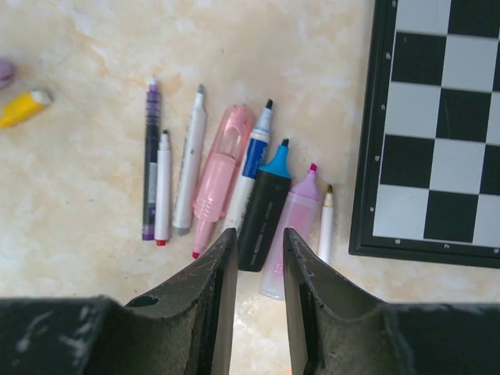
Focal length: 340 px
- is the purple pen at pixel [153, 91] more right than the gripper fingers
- Nope.
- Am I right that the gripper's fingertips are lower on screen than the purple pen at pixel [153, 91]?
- Yep.
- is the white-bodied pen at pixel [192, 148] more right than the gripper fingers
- Nope.
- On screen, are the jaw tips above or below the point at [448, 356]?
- Above.
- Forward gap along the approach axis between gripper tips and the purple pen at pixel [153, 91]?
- 13.5 cm.
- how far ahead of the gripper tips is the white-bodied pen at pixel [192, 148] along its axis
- 10.1 cm.
